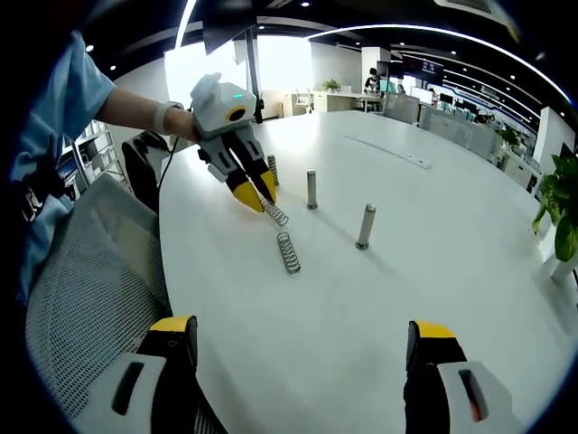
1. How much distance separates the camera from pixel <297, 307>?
The camera is 18 centimetres from pixel <297, 307>.
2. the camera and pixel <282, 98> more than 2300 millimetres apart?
Yes.
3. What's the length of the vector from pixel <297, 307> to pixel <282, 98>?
510 centimetres
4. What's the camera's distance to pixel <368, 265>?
I'd say 21 centimetres.
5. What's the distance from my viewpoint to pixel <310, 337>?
Depth: 15 centimetres.
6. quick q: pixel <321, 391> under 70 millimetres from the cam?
No.
